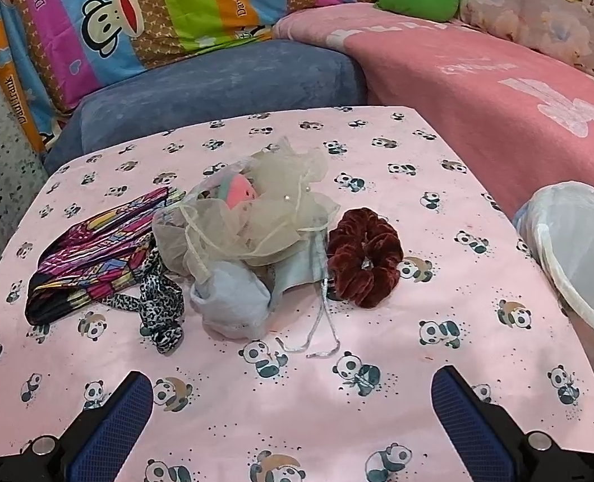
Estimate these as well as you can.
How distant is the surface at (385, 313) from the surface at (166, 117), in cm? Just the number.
62.7
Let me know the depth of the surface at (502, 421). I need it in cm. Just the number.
7.1
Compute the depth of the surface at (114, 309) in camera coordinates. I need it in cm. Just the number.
29.1
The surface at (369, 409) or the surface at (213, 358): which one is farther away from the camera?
surface at (213, 358)
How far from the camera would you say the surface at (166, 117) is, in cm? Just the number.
67.3
